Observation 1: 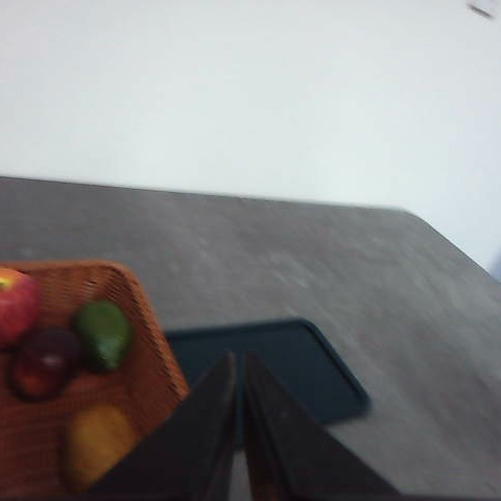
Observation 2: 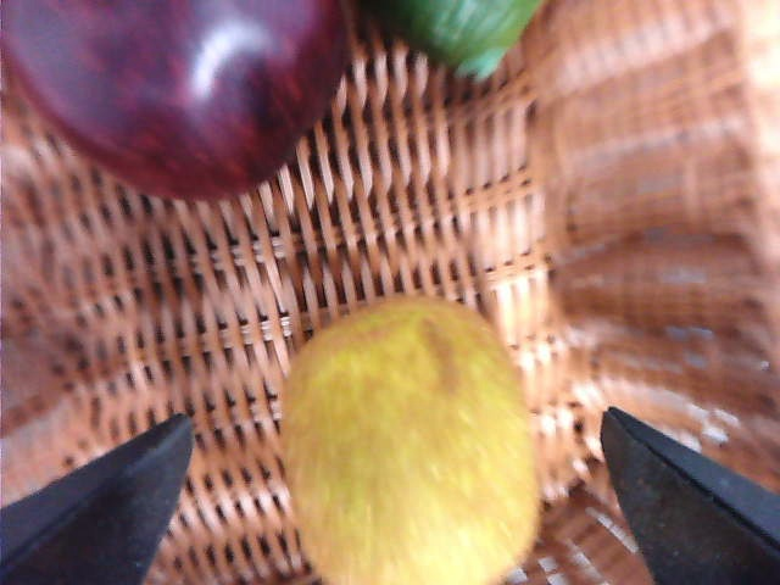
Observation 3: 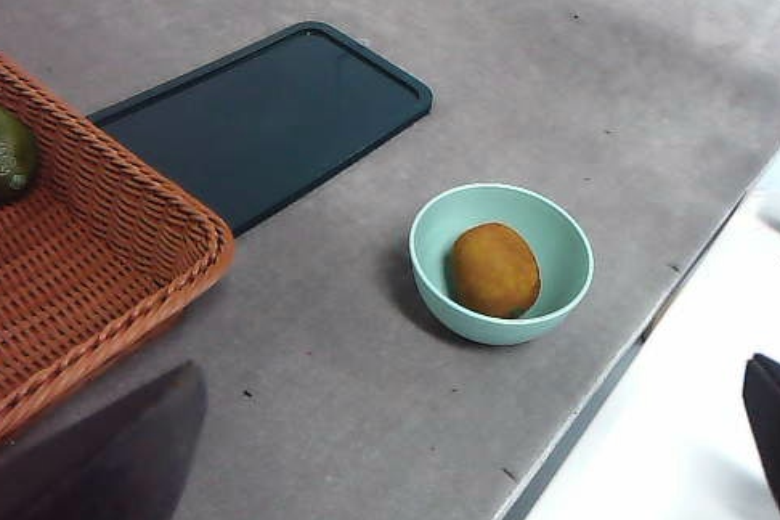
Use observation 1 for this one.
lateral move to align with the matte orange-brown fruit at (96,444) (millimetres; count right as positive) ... -112
